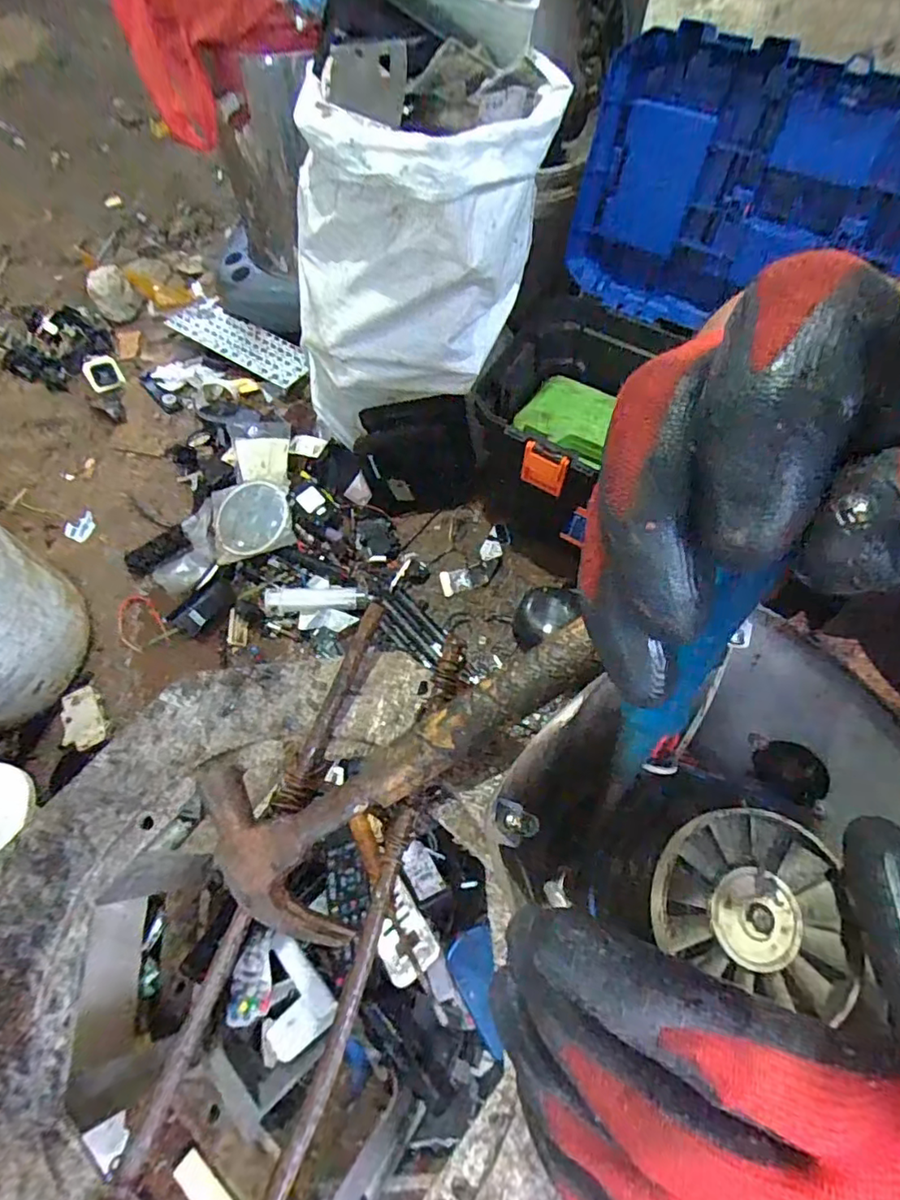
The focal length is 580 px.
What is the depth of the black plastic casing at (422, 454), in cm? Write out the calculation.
Edges: (354, 453), (475, 453)
Real span ≈ 17.1 cm
Apparent span = 475 − 354 = 121 px
Depth = focal length × real span / apparent span = 580 × 17.1 / 121 = 82.0 cm
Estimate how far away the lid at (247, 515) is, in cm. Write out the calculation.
Edges: (250, 482), (250, 557)
Real span ≈ 11.2 cm
Apparent span = 557 − 482 = 75 px
Depth = focal length × real span / apparent span = 580 × 11.2 / 75 = 86.6 cm
